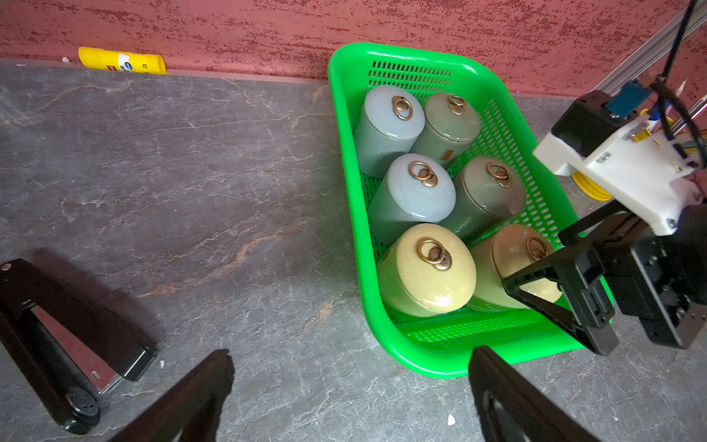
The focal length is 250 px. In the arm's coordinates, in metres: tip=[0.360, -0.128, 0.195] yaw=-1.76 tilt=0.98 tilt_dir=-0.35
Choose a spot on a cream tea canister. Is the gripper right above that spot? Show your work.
Cream tea canister: at (509, 253)
Spot straight below the gripper: (311, 360)
Gap right in the image ≈ 0.183 m
Gap up in the image ≈ 0.087 m
Image right, in the arm's axes = (cos(yaw), sin(yaw)) = (cos(-1.76), sin(-1.76)) = (-0.188, -0.982)
Image up, in the arm's axes = (-sin(yaw), cos(yaw)) = (0.982, -0.188)
Move = gap right × image right + gap up × image up = 0.183 × (-0.188, -0.982) + 0.087 × (0.982, -0.188) = (0.051, -0.196) m
New position = tip + move = (0.360, -0.128) + (0.051, -0.196) = (0.411, -0.324) m
Length of the move = √(0.051² + (-0.196)²) = 0.203 m
Lined up (within 0.02 m)? 0.203 ≥ 0.02, so no
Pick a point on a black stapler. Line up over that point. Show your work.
Black stapler: at (68, 344)
Spot straight below the gripper: (311, 360)
Gap right in the image ≈ -0.201 m
Gap up in the image ≈ 0.011 m
Image right, in the arm's axes = (cos(yaw), sin(yaw)) = (cos(-1.76), sin(-1.76)) = (-0.188, -0.982)
Image up, in the arm's axes = (-sin(yaw), cos(yaw)) = (0.982, -0.188)
Move = gap right × image right + gap up × image up = -0.201 × (-0.188, -0.982) + 0.011 × (0.982, -0.188) = (0.049, 0.195) m
New position = tip + move = (0.360, -0.128) + (0.049, 0.195) = (0.409, 0.067) m
Length of the move = √(0.049² + 0.195²) = 0.201 m
Lined up already (within 0.02 m)? 0.201 ≥ 0.02, so no
